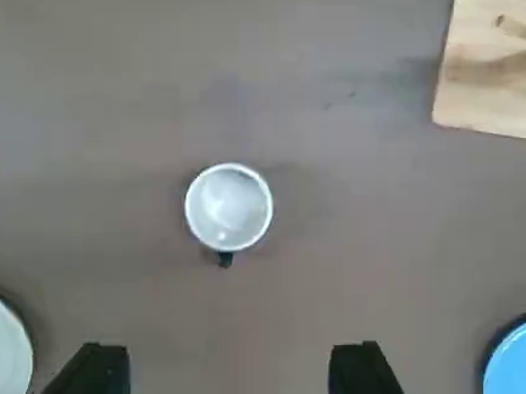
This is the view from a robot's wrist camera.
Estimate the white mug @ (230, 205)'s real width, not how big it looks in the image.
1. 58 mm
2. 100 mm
2
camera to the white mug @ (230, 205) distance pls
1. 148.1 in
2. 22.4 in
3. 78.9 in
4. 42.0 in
2
